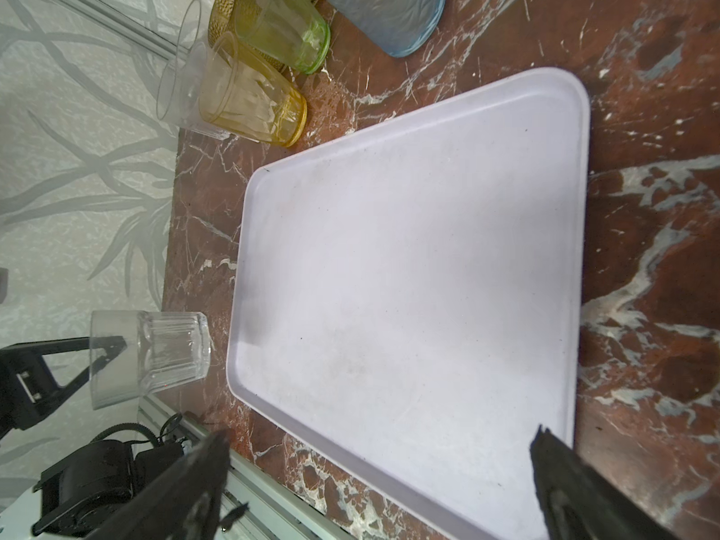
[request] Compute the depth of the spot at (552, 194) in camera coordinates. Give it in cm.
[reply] 17.3 centimetres.
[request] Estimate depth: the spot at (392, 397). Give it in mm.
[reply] Roughly 236 millimetres from the viewpoint.
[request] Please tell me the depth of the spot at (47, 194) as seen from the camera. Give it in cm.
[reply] Roughly 61.7 centimetres from the viewpoint.
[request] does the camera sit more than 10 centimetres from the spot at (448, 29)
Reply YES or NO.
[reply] YES
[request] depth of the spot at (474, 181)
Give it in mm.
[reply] About 208 millimetres from the camera.
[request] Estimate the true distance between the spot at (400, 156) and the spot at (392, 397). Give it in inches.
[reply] I'd say 7.2 inches.
